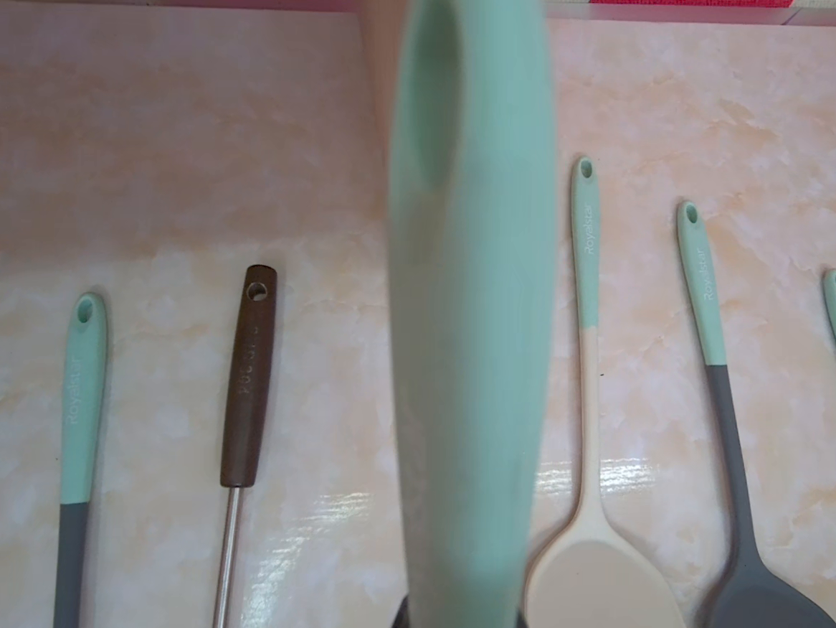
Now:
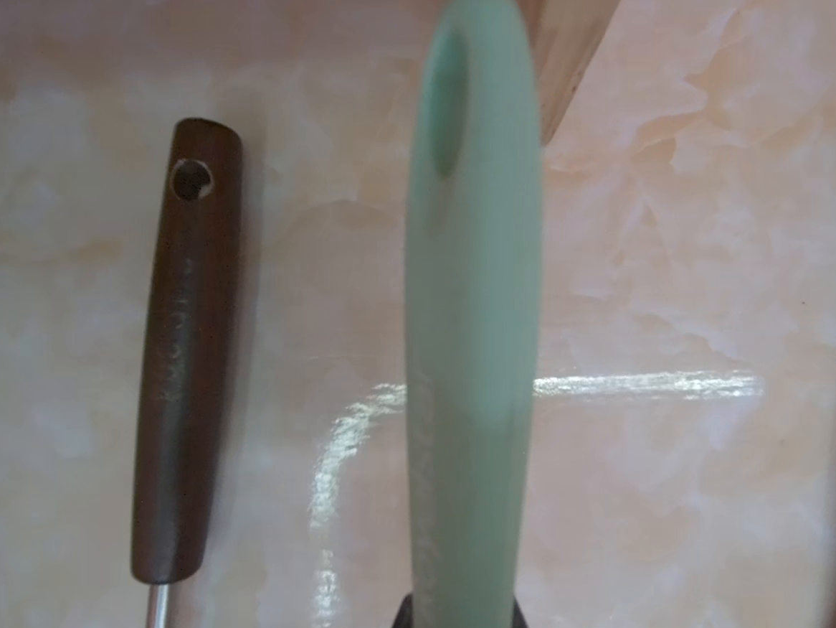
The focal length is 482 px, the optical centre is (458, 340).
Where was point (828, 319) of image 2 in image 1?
[559, 345]
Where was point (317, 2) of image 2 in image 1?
[312, 211]
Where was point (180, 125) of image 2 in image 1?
[249, 267]
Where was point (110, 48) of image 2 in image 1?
[207, 232]
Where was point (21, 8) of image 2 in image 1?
[161, 214]
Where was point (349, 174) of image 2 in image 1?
[328, 287]
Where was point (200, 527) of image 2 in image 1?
[255, 460]
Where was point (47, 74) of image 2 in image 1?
[173, 244]
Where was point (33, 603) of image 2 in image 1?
[150, 521]
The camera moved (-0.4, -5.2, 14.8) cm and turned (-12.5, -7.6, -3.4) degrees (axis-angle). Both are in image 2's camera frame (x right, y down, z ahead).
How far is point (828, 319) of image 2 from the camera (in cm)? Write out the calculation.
In image 1: (559, 345)
Lens distortion: small
Corrected for the turn = (559, 345) rotated by (12.5, 7.6, 3.4) degrees = (634, 245)
Disparity in x = 634 − 828 = -194 px
Pixels from centre = 634 − 458 = 176 px
Depth = (focal length × move right − pixels from centre × move ahead) ÷ disparity = (482 × (-0.4) − 176 × 14.8) ÷ (-194) = (-192.8 − 2604.8) ÷ (-194) = -2797.6 ÷ (-194) = 14.4 cm
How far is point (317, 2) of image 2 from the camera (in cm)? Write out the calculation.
In image 1: (312, 211)
Lens distortion: small, but non-square pixels can throw off triangulation
Depth by eye ≈ 14.5 cm
